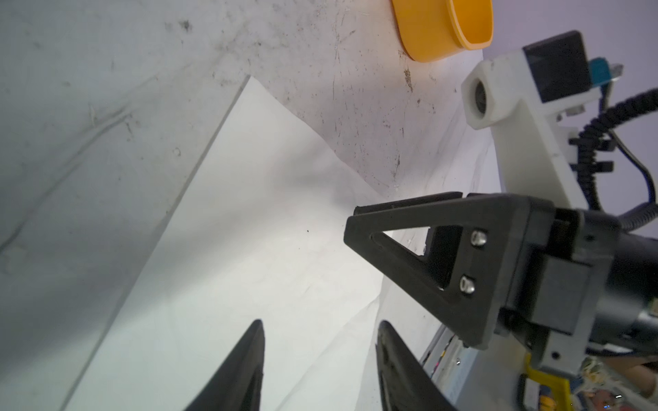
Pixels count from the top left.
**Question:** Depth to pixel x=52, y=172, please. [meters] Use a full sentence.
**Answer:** The depth of pixel x=52, y=172 is 0.103 meters.

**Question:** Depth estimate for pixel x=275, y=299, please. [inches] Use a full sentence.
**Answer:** Looking through the camera, pixel x=275, y=299 is about 6.7 inches away.

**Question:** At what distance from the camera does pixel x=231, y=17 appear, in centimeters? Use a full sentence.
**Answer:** Pixel x=231, y=17 sits 15.6 centimeters from the camera.

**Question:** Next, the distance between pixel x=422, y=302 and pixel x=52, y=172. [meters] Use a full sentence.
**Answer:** Measured point to point, pixel x=422, y=302 and pixel x=52, y=172 are 0.181 meters apart.

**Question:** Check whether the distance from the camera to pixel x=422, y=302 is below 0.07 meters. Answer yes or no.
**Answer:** no

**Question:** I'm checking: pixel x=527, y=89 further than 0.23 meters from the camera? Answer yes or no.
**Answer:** no

